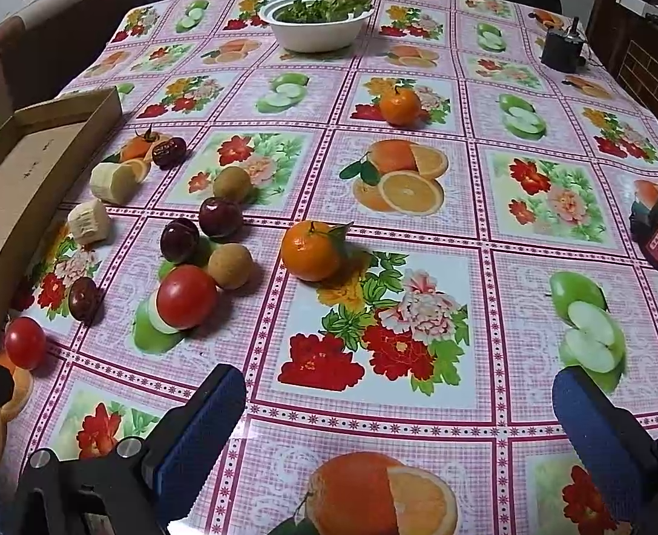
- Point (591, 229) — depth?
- Approximately 9.0 inches.
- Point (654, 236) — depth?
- Approximately 7.7 inches.
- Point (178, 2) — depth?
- Approximately 20.4 inches.
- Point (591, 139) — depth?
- Approximately 11.7 inches.
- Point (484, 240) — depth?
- Approximately 9.0 inches.
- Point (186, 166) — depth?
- Approximately 11.7 inches.
